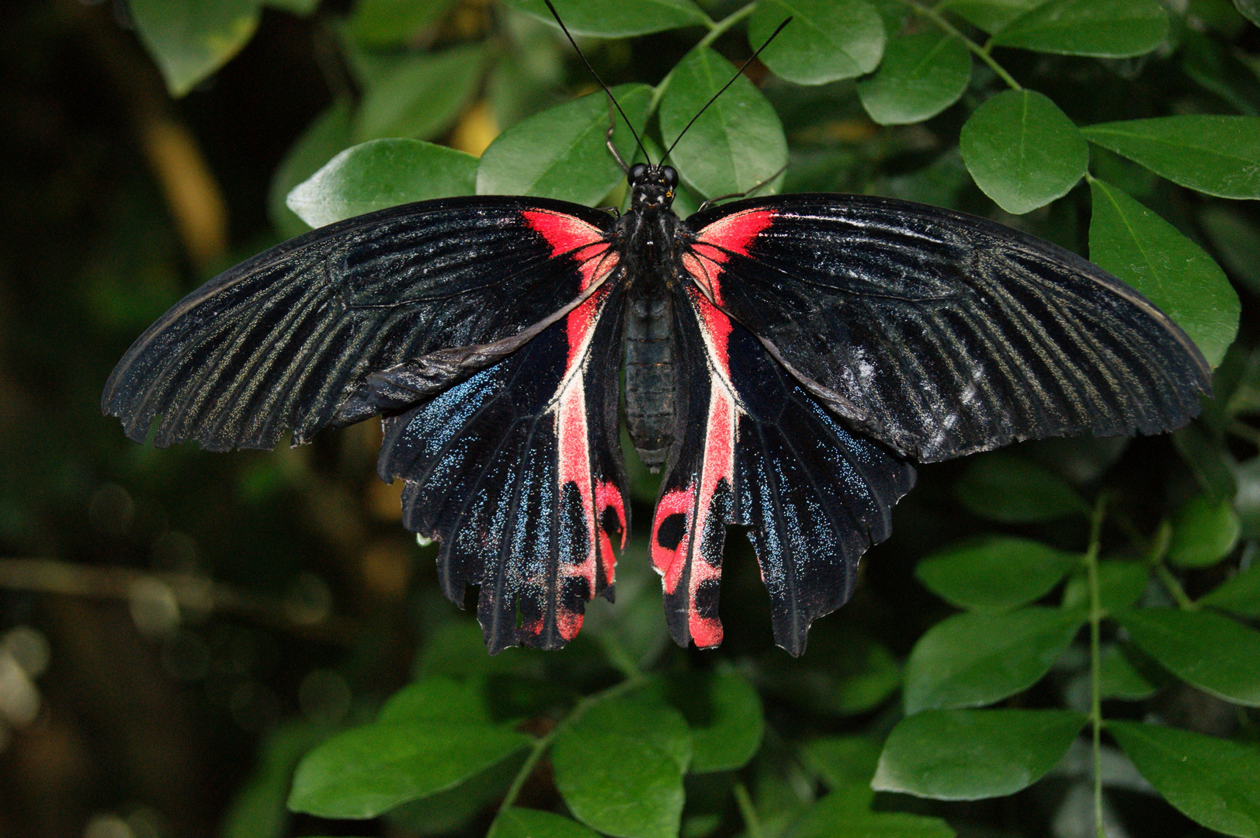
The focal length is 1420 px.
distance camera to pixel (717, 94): 170 mm
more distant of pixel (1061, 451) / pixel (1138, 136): pixel (1061, 451)
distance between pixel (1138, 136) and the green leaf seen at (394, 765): 118 mm
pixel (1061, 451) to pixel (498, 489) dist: 79 mm
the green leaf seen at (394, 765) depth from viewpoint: 179 mm
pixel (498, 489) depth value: 185 mm
